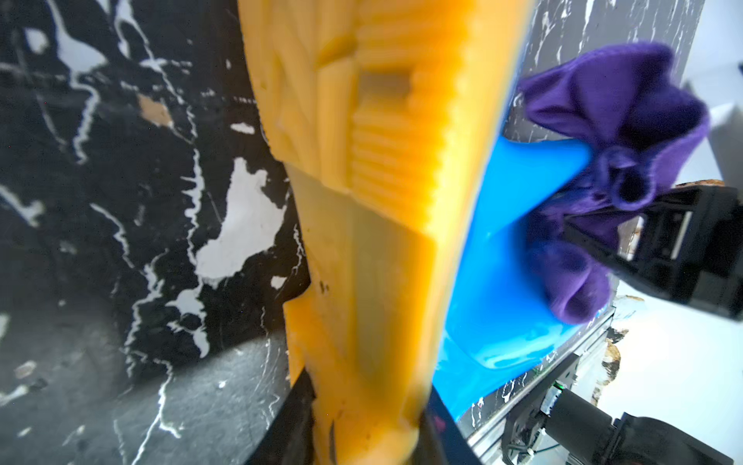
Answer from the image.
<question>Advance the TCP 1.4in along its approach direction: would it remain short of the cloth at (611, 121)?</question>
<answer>Yes</answer>
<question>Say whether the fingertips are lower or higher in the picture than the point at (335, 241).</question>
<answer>The fingertips are lower in the picture.</answer>
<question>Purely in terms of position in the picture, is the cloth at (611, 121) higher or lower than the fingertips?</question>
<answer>In the picture, the cloth at (611, 121) appears higher than the fingertips.</answer>
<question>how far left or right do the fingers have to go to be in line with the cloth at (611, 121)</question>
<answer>I'd say 126mm to the right.</answer>
